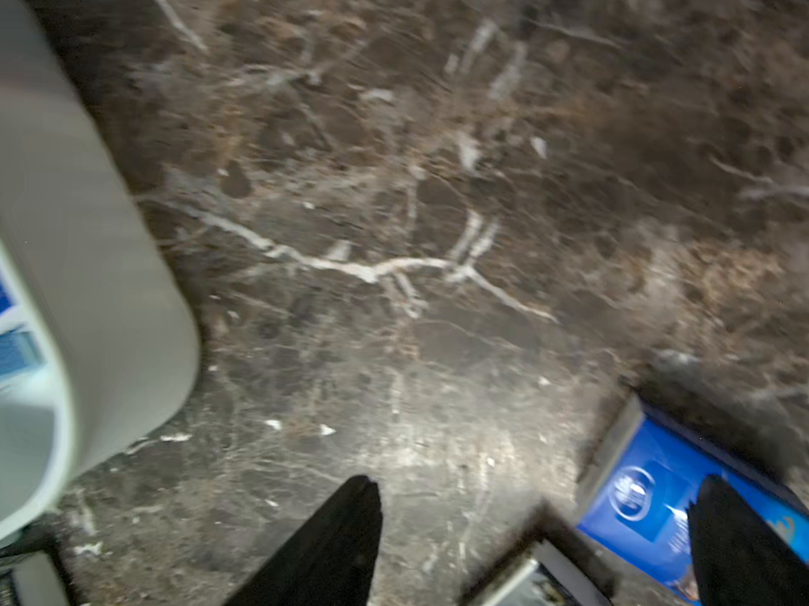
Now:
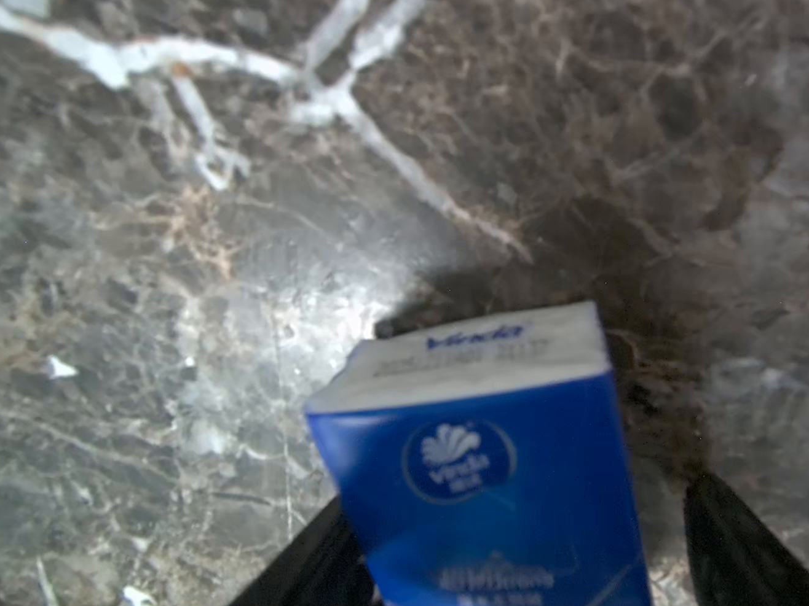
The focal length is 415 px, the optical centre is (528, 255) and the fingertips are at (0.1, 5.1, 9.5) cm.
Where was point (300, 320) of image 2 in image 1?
[453, 375]
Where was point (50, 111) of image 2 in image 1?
[340, 298]
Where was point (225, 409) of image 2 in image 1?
[413, 436]
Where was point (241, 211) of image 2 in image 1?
[424, 326]
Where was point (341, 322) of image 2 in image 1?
[473, 372]
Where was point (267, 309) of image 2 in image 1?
[436, 373]
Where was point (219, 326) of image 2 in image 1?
[412, 387]
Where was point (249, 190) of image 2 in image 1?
[428, 316]
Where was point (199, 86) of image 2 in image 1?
[407, 275]
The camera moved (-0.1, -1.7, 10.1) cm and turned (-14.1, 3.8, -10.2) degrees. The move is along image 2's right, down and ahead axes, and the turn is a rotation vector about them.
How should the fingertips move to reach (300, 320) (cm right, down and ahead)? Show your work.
In image 1: (453, 375)
Lens distortion: small
Without the rotation = (453, 375) rotated by (14.1, -3.8, 10.2) degrees = (417, 254)
Disparity in x = 417 − 300 = 117 px
Pixels from centre = 417 − 528 = -111 px
Depth = (focal length × move right − pixels from centre × move ahead) / disparity = (415 × (-0.1) − (-111) × 10.1) / 117 = (-41.5 − (-1121.1)) / 117 = 1079.6 / 117 = 9.2 cm
Right of the camera = (x − centre x) × depth / focal length = (300 − 528) × 9.2 / 415 = -5.1 cm
Down from the camera = (y − centre y) × depth / focal length = (320 − 255) × 9.2 / 415 = 1.4 cm
Offset = (right, down, depth) − fingertips = (-5.1, 1.4, 9.2) − (0.1, 5.1, 9.5) = (-5.2, -3.7, -0.3) cm
If I closed now, would that point be between the fingertips? no
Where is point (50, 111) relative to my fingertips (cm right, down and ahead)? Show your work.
In image 1: (340, 298)
Lens distortion: small
Without the rotation = (340, 298) rotated by (14.1, -3.8, 10.2) degrees = (307, 157)
Disparity in x = 307 − 50 = 257 px
Pixels from centre = 307 − 528 = -221 px
Depth = (focal length × move right − pixels from centre × move ahead) / disparity = (415 × (-0.1) − (-221) × 10.1) / 257 = (-41.5 − (-2232.1)) / 257 = 2190.6 / 257 = 8.5 cm
Right of the camera ≈ -9.9 cm
Down from the camera ≈ -2.8 cm
Offset = (right, down, depth) − fingertips = (-9.9, -2.8, 8.5) − (0.1, 5.1, 9.5) = (-10.0, -7.9, -1.0) cm
If I closed now, would that point be between the fingertips? no
